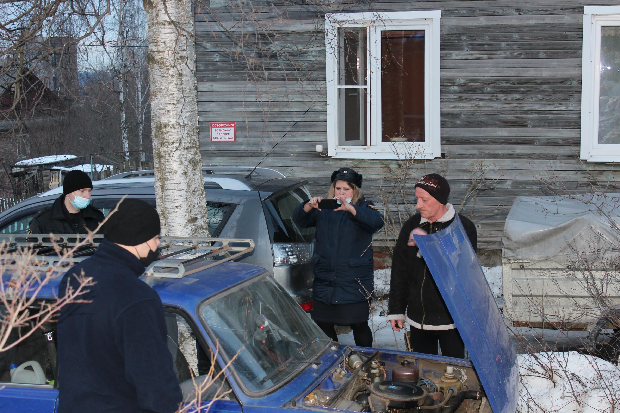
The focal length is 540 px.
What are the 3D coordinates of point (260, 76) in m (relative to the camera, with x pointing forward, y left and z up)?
(8.16, 0.75, 1.96)

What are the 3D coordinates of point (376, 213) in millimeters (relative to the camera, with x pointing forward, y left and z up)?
(4328, -534, -59)

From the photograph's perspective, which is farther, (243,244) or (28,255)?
(243,244)

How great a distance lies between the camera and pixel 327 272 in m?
4.32

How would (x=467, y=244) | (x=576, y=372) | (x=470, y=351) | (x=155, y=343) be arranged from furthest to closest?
(x=576, y=372)
(x=467, y=244)
(x=470, y=351)
(x=155, y=343)

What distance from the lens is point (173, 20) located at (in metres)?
4.04

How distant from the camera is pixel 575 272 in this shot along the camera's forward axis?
4848 millimetres

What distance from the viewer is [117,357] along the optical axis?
215cm

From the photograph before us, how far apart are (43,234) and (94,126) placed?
26918 millimetres

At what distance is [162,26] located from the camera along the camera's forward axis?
407 cm

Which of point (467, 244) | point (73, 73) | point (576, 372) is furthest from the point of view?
point (73, 73)

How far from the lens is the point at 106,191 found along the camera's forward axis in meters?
5.42

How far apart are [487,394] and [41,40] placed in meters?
7.03

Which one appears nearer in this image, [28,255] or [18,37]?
[28,255]

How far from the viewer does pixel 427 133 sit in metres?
8.12

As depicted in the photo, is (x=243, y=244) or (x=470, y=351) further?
(x=243, y=244)

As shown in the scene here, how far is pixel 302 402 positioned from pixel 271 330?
527 mm

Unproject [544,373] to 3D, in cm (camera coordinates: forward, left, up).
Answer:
(401, -173, -124)

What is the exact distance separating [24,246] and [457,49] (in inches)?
253

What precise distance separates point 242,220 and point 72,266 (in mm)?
2227

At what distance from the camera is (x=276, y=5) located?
8172 mm

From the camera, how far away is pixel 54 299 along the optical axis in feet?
9.13

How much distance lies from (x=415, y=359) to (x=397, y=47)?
590cm
